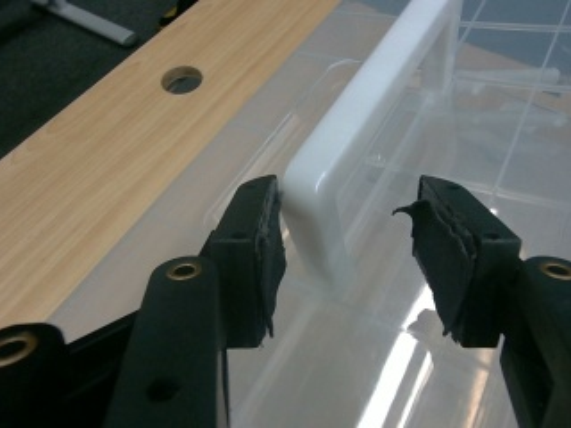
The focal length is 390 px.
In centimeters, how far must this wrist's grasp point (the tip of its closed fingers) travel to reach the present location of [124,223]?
32.7

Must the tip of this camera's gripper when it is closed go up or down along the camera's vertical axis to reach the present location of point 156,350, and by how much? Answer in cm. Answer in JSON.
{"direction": "down", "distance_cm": 2.5}

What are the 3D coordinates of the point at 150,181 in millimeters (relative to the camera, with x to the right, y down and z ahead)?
(-137, -34, 410)

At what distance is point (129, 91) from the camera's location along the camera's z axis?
0.475 m

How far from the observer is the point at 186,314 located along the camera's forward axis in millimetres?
65

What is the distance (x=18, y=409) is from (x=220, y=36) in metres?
0.536

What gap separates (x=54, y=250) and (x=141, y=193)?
9.2cm

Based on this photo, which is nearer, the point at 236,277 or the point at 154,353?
the point at 154,353

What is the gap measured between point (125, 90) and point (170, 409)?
0.493 m

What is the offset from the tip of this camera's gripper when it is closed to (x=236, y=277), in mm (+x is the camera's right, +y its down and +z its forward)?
(-25, 18, -26)

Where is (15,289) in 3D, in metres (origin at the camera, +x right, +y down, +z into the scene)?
(-0.236, 0.067, 0.361)

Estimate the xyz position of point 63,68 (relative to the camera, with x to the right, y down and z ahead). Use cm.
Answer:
(-80.5, -53.1, 148.3)

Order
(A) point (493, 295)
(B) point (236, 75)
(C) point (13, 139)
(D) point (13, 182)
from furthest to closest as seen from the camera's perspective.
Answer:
(C) point (13, 139), (B) point (236, 75), (D) point (13, 182), (A) point (493, 295)

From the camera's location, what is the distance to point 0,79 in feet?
4.802

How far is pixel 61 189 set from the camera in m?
0.411

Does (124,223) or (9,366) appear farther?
(124,223)

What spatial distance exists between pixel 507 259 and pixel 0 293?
0.414 metres

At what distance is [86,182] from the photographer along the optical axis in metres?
0.413

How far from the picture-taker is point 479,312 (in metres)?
0.078

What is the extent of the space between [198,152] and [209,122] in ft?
0.142

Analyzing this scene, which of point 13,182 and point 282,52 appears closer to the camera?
point 13,182

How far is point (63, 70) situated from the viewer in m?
1.477

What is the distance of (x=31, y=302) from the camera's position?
354 mm

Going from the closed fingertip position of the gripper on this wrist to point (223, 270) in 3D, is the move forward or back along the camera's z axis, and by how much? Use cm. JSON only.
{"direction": "back", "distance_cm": 2.6}

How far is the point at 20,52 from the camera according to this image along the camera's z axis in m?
1.529

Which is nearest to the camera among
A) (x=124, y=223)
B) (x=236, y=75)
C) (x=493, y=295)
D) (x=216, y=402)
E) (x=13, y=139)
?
(x=216, y=402)

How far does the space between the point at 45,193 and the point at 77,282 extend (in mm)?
111
